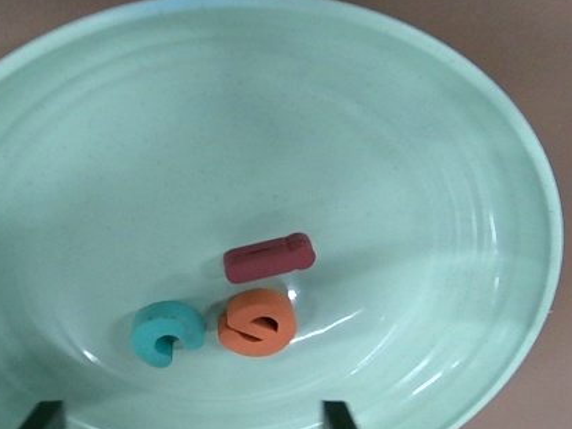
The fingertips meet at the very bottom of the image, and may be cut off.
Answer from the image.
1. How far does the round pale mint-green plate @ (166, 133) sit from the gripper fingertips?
roughly 3.5 in
